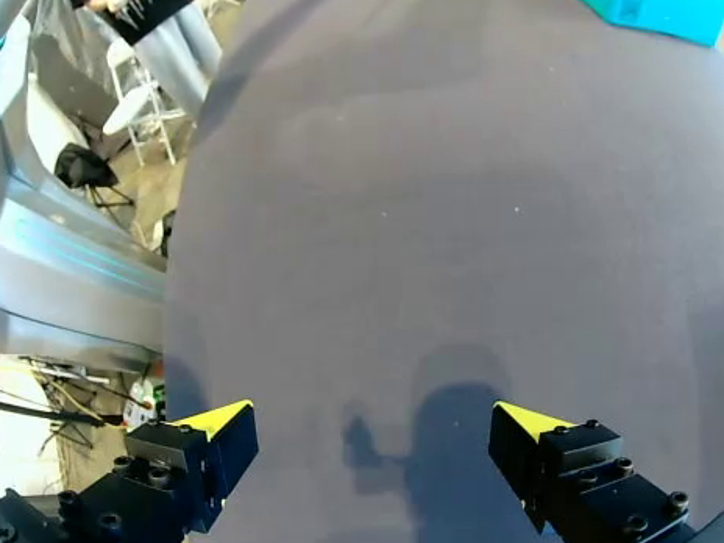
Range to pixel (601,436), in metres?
0.063m
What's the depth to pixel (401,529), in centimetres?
18.9cm
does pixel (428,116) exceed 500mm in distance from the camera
no
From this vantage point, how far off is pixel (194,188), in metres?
0.363m
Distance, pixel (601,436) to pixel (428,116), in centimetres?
30.4cm
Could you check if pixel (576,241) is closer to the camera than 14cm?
no
